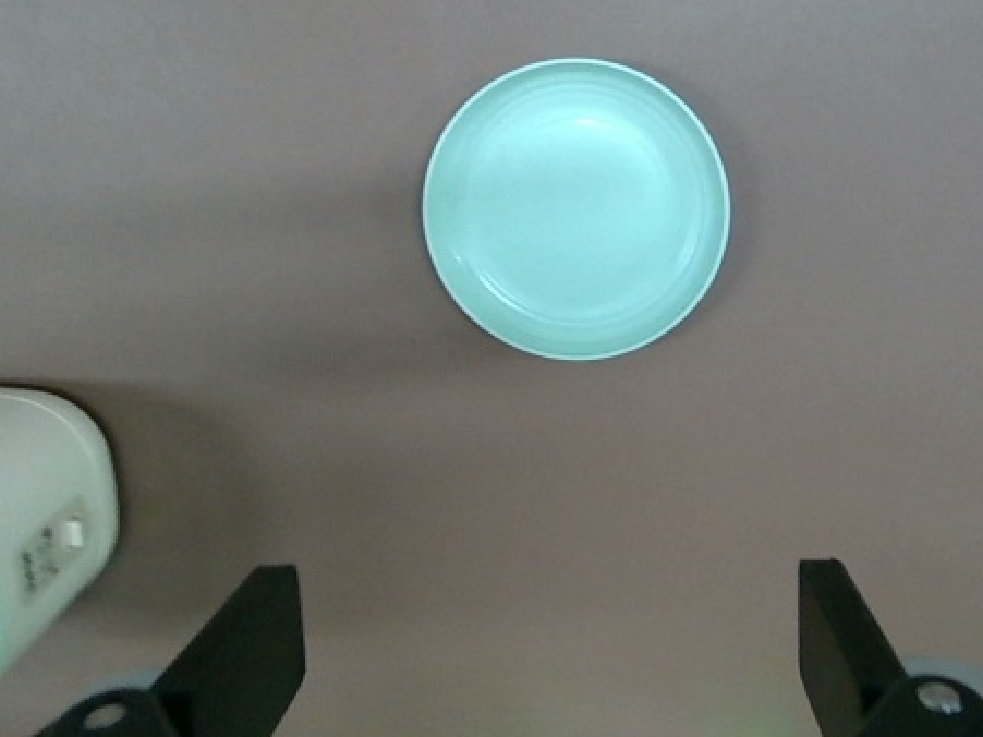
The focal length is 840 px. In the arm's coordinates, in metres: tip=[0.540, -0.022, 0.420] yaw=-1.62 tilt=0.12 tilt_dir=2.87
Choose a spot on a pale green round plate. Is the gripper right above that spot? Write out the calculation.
Pale green round plate: at (574, 192)
Spot straight below the gripper: (614, 195)
Gap right in the image: about -0.026 m
Gap up in the image: about 0.003 m
Image right, in the arm's axes = (cos(yaw), sin(yaw)) = (cos(-1.62), sin(-1.62)) = (-0.049, -0.999)
Image up, in the arm's axes = (-sin(yaw), cos(yaw)) = (0.999, -0.049)
Move = gap right * image right + gap up * image up = -0.026 * (-0.049, -0.999) + 0.003 * (0.999, -0.049) = (0.004, 0.026) m
New position = tip + move = (0.540, -0.022) + (0.004, 0.026) = (0.544, 0.004) m
Distance to move = sqrt(0.004^2 + 0.026^2) = 0.026 m
Lined up (within 0.02 m)? 0.026 >= 0.02, so no
